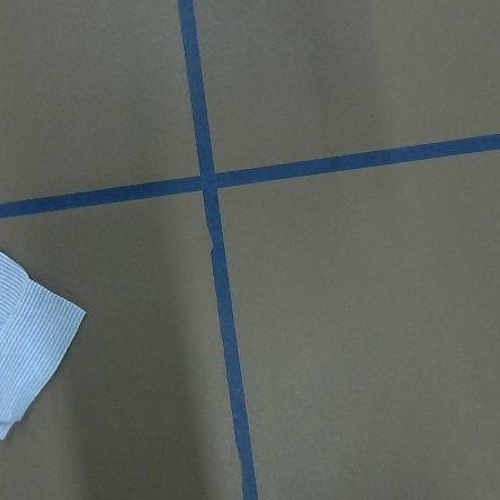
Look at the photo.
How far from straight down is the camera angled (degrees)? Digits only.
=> 4
